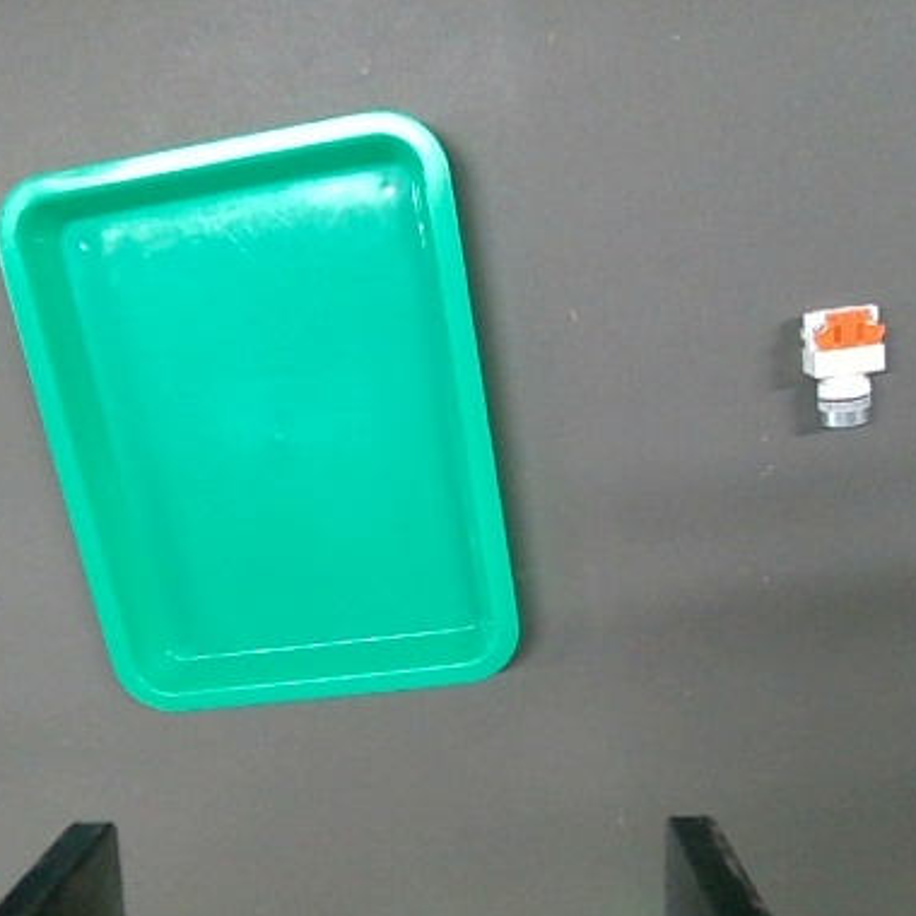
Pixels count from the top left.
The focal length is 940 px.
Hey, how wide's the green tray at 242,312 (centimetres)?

Something like 26.0 centimetres.

